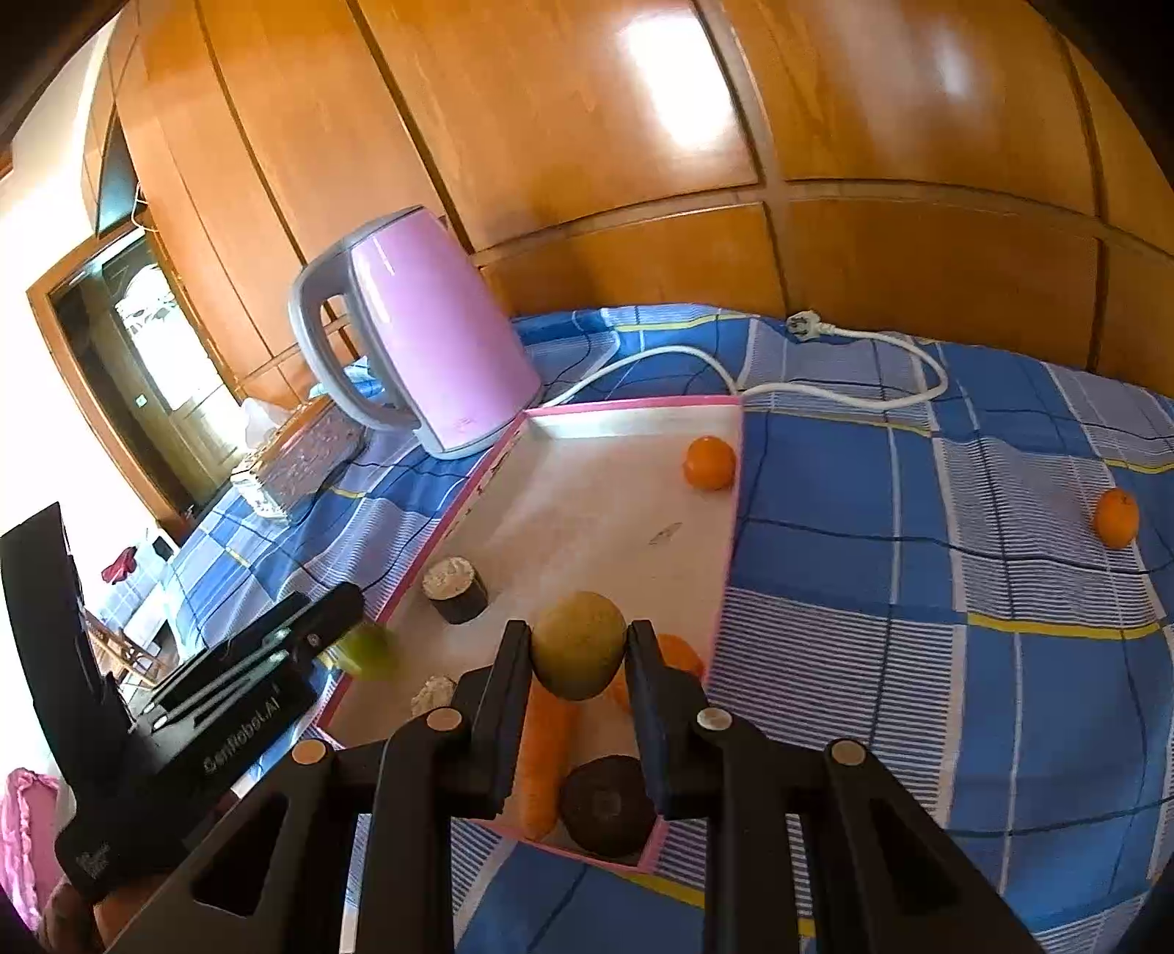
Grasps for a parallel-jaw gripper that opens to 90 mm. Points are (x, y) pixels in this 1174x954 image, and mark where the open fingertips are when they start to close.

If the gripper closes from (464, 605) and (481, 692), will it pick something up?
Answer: No

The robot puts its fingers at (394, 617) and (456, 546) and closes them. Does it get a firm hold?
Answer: No

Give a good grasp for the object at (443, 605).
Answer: [[428, 623], [496, 571]]

